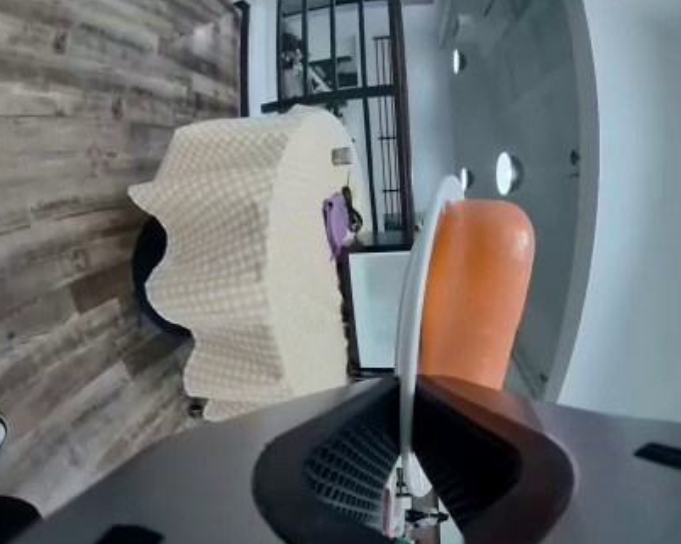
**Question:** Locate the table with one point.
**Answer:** column 260, row 261

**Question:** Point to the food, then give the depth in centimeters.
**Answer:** column 476, row 294, 9.4 centimeters

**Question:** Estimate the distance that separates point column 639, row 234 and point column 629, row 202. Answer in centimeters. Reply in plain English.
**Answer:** They're about 25.5 centimeters apart.

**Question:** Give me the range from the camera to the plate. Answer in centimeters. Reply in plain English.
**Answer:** It's about 9.7 centimeters away.

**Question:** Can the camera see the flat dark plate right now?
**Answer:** no

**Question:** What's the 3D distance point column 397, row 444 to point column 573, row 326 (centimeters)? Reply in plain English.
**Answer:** Just about 194.8 centimeters.

